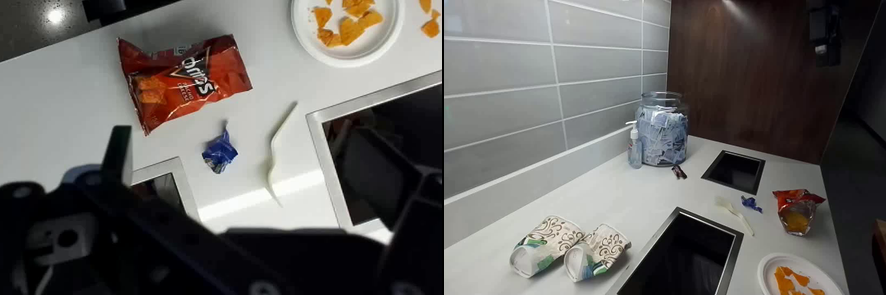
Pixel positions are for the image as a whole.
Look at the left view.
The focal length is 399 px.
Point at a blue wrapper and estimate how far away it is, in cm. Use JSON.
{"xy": [219, 153], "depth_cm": 54.7}
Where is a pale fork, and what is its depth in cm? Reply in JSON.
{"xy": [275, 148], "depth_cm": 55.4}
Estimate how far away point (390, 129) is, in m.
0.552
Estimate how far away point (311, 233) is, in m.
0.096
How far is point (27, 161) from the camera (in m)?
0.558
